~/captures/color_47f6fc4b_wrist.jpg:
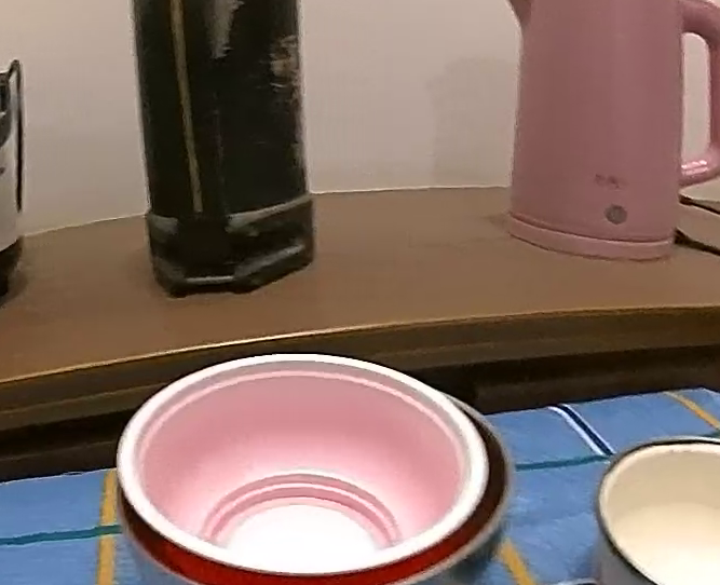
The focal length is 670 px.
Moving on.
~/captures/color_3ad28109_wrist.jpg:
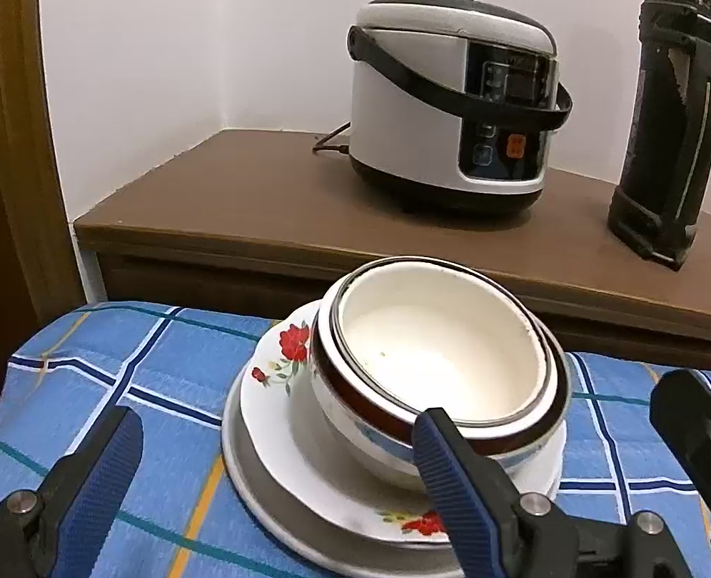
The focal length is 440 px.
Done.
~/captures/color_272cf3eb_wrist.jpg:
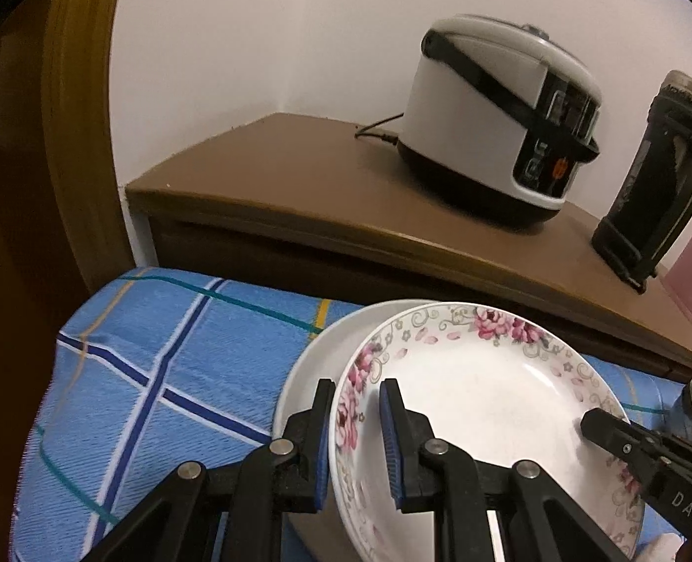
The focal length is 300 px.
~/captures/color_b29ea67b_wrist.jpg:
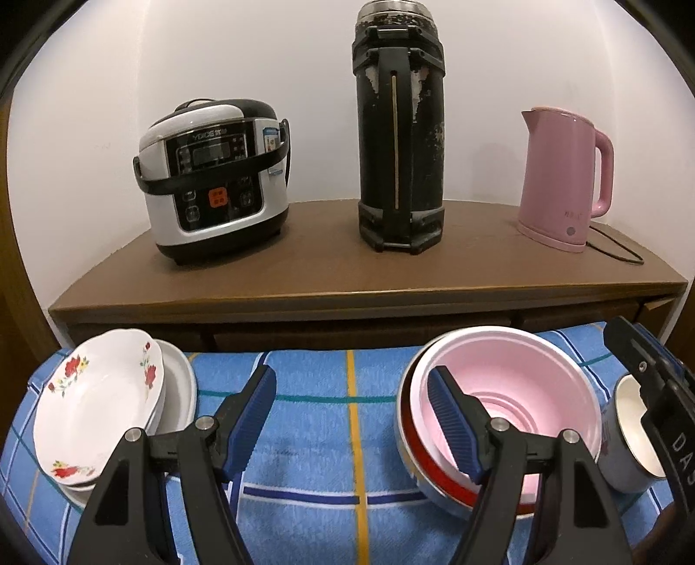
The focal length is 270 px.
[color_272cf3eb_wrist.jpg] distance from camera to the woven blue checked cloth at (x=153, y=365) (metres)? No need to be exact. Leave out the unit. 0.14
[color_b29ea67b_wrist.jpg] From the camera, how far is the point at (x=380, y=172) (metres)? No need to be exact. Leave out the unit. 0.26
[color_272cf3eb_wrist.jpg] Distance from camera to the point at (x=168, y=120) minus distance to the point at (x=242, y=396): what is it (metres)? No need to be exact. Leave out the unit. 0.10
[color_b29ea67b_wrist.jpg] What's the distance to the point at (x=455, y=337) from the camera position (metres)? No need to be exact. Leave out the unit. 0.14
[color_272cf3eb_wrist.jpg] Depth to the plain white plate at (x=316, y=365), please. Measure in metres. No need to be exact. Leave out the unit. 0.16
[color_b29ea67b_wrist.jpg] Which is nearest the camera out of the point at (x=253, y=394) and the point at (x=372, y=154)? point at (x=253, y=394)
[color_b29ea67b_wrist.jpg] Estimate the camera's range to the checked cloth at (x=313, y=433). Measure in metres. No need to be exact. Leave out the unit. 0.17
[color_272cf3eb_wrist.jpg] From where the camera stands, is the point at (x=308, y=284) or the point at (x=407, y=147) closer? point at (x=308, y=284)
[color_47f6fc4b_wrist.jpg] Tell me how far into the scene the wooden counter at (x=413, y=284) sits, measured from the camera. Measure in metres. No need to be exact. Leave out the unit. 0.41
